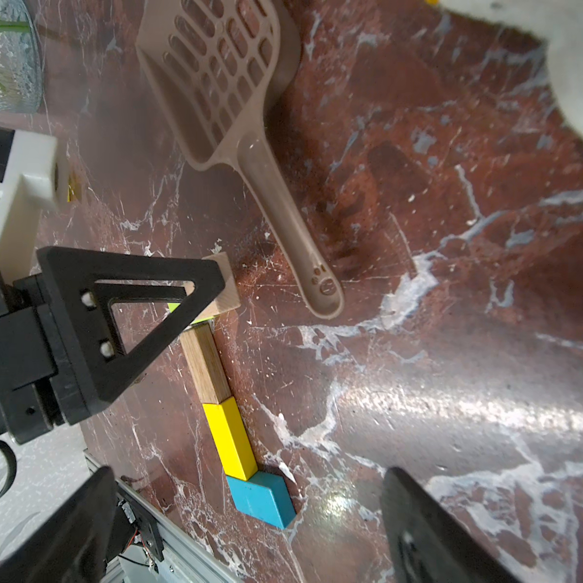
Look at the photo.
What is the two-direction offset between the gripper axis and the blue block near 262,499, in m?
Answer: It's 0.010 m right and 0.153 m down in the gripper's frame.
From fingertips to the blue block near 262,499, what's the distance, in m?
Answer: That's about 0.180 m.
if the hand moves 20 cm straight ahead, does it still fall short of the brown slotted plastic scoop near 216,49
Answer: No.
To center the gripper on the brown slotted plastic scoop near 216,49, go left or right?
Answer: Left, judging by the image.
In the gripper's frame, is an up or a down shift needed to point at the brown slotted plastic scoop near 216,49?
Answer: It's up.
